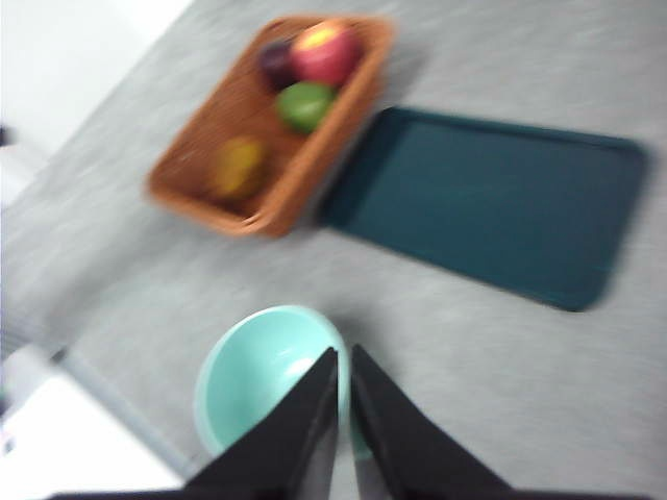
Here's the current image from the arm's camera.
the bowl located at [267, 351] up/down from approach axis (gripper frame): down 15.5 cm
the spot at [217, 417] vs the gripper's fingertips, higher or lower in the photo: lower
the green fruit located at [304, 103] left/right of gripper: left
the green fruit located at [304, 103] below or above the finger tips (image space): above
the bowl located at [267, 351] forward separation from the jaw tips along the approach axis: 23.8 cm
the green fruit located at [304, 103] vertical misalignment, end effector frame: up 3.6 cm
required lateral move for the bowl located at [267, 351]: left
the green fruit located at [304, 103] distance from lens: 49.4 cm
